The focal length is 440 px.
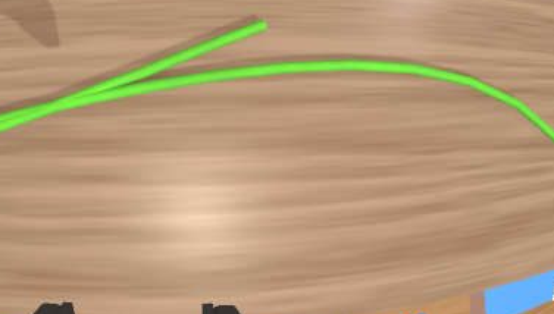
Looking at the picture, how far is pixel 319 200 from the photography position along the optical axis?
20.7cm

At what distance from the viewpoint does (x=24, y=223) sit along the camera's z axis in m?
0.175

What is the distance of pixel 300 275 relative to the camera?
7.79 inches

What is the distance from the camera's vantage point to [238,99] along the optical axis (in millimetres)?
209

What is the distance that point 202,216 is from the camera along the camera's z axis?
0.637 ft

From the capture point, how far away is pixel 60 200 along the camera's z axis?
18.2cm

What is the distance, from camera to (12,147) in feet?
0.593

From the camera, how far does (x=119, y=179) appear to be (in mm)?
189

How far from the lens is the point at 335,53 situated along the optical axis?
0.225m
